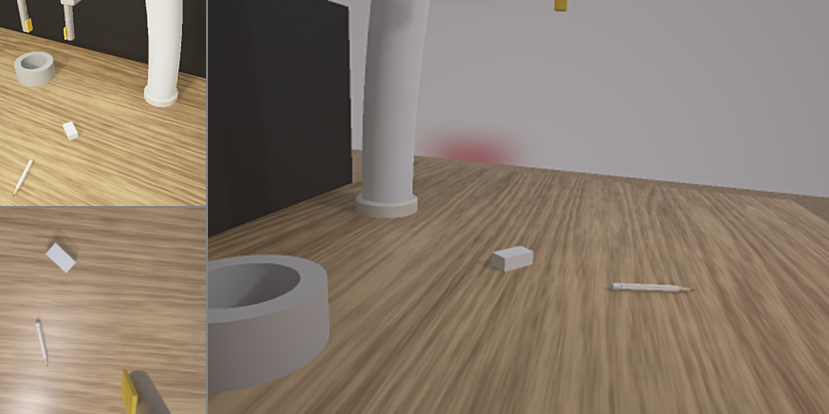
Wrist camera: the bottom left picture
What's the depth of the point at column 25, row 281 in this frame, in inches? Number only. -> 14.2
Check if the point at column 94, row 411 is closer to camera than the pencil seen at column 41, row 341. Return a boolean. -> False
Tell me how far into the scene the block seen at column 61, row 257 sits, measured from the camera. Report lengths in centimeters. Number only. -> 34.2
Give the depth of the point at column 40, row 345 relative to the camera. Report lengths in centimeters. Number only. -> 39.4
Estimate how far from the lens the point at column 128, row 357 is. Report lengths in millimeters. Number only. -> 432
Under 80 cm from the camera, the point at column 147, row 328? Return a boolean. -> True
